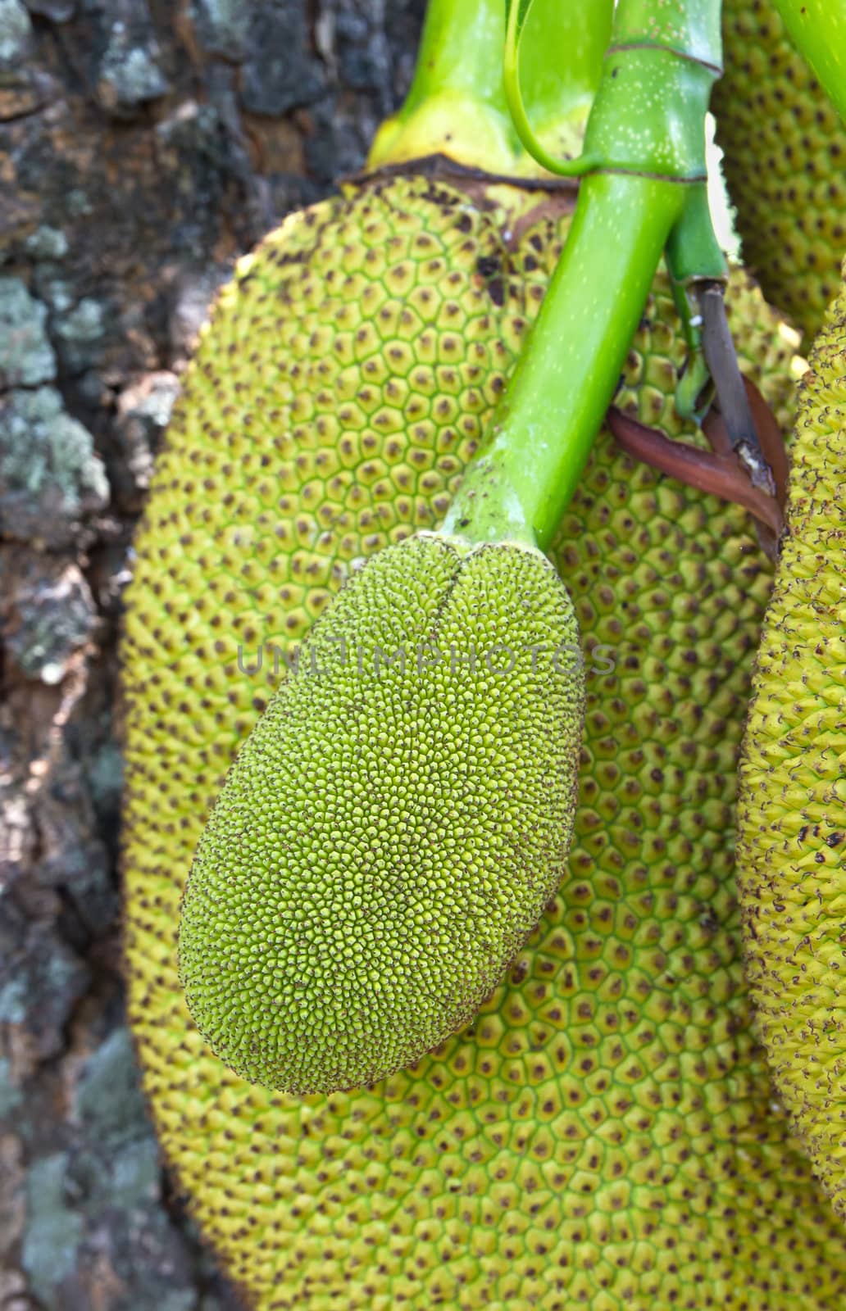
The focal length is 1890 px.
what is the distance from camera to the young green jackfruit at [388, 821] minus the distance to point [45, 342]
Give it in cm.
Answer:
-17.6
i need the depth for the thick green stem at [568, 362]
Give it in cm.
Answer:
45.2
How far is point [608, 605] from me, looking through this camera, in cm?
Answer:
48.6
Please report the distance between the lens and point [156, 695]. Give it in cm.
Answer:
51.8
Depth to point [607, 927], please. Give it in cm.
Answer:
47.8
